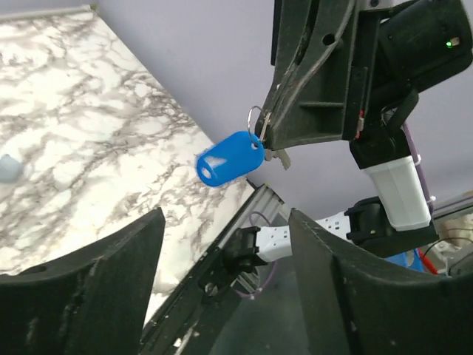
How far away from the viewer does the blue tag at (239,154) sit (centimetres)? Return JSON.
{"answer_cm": 15.3}
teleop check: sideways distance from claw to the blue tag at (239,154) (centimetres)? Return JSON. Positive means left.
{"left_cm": -0.7}
